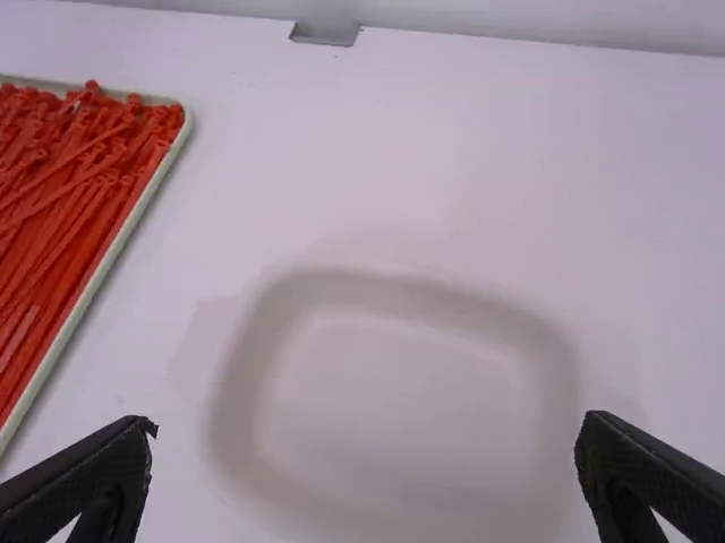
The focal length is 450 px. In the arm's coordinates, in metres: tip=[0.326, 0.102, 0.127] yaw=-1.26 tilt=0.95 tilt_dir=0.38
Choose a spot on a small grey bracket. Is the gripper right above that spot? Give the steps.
Small grey bracket: at (341, 34)
Where the gripper would land: (396, 483)
Error right in the picture ~ -0.037 m
Error up in the picture ~ 0.397 m
Picture right, in the arm's axes = (cos(yaw), sin(yaw)) = (cos(-1.26), sin(-1.26)) = (0.306, -0.952)
Picture up, in the arm's axes = (-sin(yaw), cos(yaw)) = (0.952, 0.306)
Move = error right * picture right + error up * picture up = -0.037 * (0.306, -0.952) + 0.397 * (0.952, 0.306) = (0.367, 0.157) m
New position = tip + move = (0.326, 0.102) + (0.367, 0.157) = (0.693, 0.259) m
Length of the move = sqrt(0.367**2 + 0.157**2) = 0.399 m
Lined up (within 0.02 m)? 0.399 >= 0.02, so no
